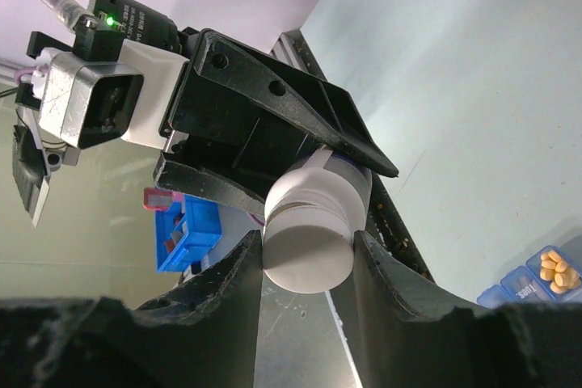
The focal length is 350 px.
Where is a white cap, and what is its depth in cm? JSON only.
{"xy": [307, 250], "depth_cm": 13.7}
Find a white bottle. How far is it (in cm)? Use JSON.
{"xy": [319, 196], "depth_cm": 14.8}
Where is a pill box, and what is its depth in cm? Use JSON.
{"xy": [521, 287], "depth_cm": 30.0}
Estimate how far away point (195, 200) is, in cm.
81.2
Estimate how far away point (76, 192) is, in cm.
124.1
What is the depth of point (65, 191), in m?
1.214
